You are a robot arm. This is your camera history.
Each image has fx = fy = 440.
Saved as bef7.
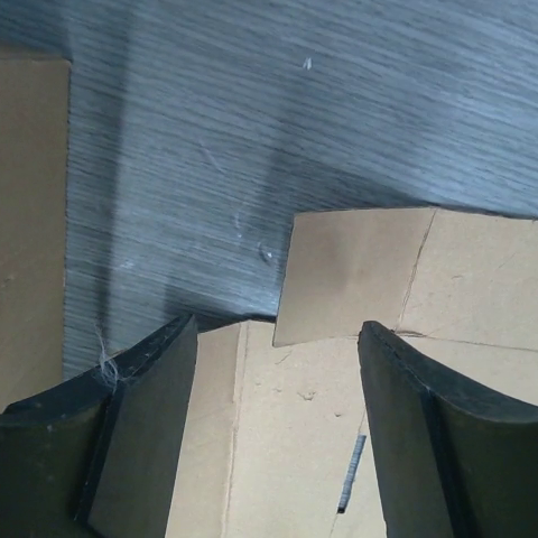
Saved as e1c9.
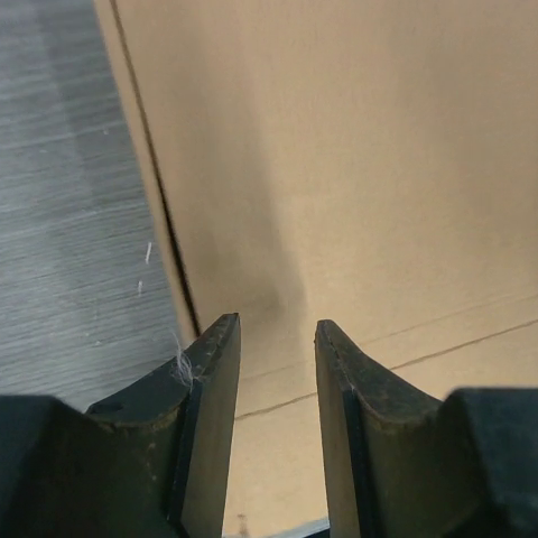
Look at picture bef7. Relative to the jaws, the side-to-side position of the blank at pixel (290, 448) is 0.3 inches right.
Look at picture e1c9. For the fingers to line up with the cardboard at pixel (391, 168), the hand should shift 1.9 inches right.
